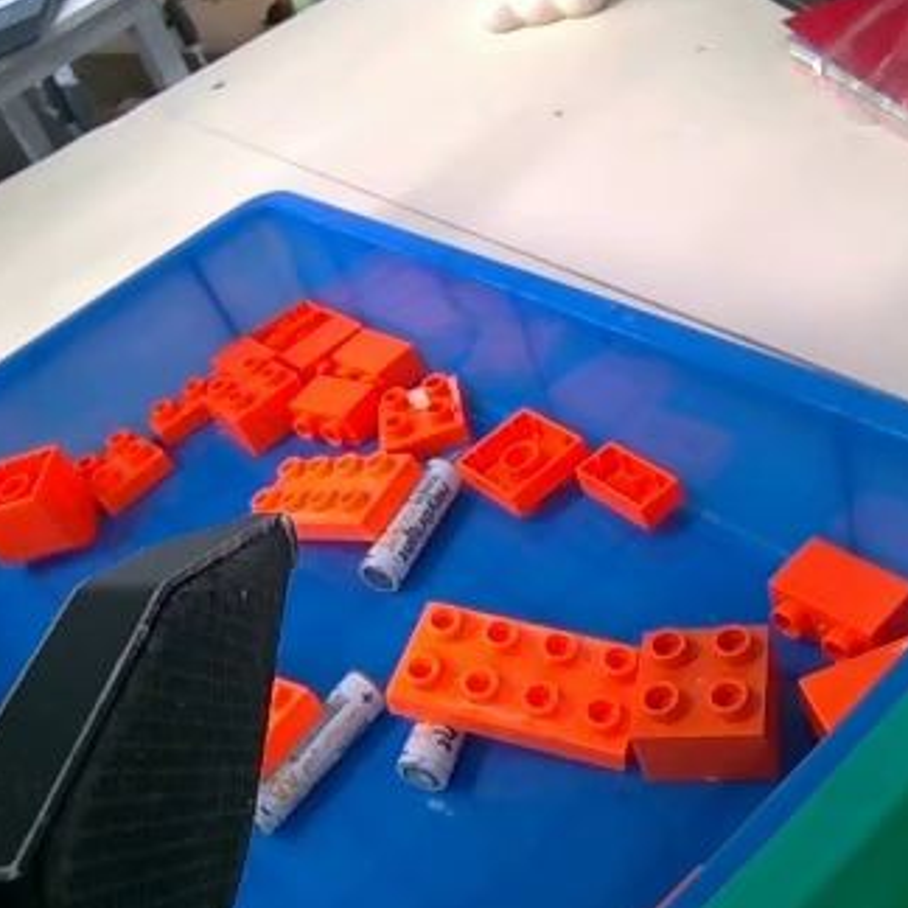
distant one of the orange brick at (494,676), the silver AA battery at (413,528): The silver AA battery.
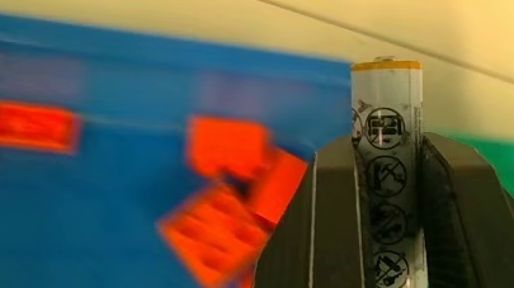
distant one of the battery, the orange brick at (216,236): The orange brick.
